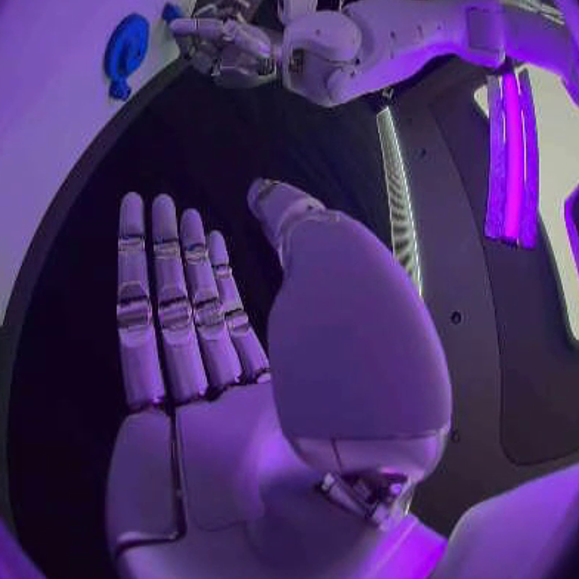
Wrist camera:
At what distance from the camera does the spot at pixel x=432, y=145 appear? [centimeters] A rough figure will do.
That's 148 centimeters.
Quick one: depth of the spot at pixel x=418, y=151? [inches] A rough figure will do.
It's 63 inches away.
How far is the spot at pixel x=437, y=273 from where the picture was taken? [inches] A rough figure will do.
About 54 inches.
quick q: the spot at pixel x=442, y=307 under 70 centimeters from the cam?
no
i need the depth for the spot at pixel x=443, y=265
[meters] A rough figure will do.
That's 1.33 meters.
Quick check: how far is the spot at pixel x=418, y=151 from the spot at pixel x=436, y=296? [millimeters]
Straight line: 1223 millimeters.
